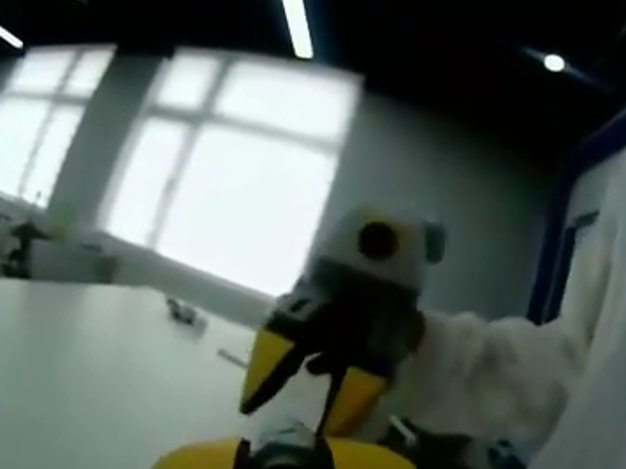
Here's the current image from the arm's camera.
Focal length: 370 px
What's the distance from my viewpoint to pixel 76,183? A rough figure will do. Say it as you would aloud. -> two hundred sixty-four centimetres
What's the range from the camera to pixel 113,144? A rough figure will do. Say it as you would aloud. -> two hundred sixty-six centimetres
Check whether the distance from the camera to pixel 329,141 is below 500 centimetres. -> yes
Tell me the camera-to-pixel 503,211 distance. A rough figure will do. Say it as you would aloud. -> two hundred thirty-one centimetres
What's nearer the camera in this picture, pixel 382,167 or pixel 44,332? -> pixel 44,332
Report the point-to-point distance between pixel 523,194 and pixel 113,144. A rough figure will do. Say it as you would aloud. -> three hundred thirteen centimetres
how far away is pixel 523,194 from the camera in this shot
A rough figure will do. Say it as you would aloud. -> two hundred thirty-two centimetres
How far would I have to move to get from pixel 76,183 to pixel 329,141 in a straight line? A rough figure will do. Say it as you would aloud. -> two hundred eight centimetres
